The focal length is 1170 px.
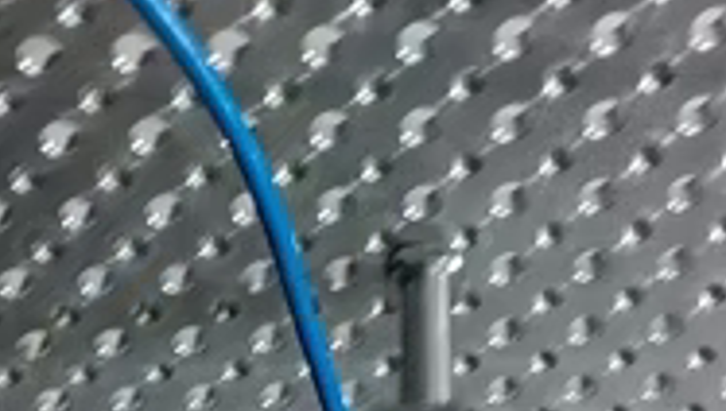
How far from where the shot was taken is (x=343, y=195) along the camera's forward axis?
0.886ft

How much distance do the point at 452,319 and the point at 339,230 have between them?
0.039 m

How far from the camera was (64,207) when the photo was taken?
0.900 feet

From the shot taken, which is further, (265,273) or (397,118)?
(265,273)

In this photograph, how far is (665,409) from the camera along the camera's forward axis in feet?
0.995

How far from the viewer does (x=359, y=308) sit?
28.7cm

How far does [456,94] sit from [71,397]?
133 millimetres

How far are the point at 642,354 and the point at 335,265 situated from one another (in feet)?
0.269

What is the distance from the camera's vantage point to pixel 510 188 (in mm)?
269

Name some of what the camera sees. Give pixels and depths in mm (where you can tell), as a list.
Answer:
- short post [421, 327]: 258 mm
- blue cable [246, 149]

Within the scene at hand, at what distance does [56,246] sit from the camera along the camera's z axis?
28.3 cm

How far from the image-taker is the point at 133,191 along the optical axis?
270mm

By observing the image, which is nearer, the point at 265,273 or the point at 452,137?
the point at 452,137

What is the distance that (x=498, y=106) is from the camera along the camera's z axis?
10.03 inches

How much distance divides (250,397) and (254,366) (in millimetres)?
11

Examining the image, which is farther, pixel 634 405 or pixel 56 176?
pixel 634 405

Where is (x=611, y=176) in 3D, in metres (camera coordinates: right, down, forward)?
(0.056, -0.006, 0.264)

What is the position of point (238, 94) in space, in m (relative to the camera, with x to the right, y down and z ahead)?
(-0.027, -0.024, 0.255)
